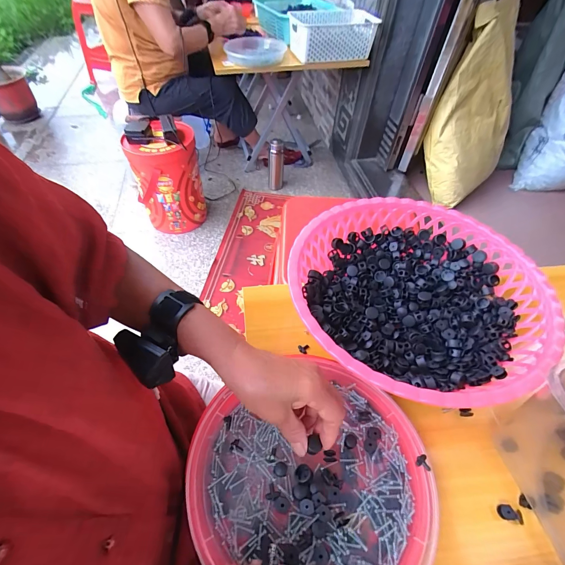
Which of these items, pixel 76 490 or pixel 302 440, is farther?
pixel 302 440

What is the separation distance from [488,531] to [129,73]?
4.920 ft

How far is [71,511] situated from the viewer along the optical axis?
7.42 inches

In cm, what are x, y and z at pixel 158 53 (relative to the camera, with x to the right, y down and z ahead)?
(-42.9, -78.1, 107.9)

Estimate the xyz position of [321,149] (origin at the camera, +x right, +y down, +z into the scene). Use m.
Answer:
(0.219, -0.759, 1.827)

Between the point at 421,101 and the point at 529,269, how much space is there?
49.30 inches

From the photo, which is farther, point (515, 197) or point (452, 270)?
point (515, 197)

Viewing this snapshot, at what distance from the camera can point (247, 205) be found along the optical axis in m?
1.428

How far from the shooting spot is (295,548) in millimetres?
260

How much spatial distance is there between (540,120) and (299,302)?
189.0cm

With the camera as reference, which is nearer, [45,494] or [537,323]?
[45,494]

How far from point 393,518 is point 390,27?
1.572m

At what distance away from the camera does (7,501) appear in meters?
0.154

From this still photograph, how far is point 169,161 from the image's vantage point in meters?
1.040

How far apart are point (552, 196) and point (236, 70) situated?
1.616 meters

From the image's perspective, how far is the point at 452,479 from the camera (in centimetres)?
33.1

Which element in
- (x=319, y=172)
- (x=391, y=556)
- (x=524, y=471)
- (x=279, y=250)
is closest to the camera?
(x=391, y=556)

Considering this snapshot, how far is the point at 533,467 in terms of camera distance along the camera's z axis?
1.092 ft

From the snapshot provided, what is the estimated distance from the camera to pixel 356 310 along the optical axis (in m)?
0.412

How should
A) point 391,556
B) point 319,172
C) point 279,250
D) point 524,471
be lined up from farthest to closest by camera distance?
point 319,172 → point 279,250 → point 524,471 → point 391,556

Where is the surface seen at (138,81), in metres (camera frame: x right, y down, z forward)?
(-0.530, -0.731, 1.140)

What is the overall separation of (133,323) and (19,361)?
148 mm

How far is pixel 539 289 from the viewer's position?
0.381 meters
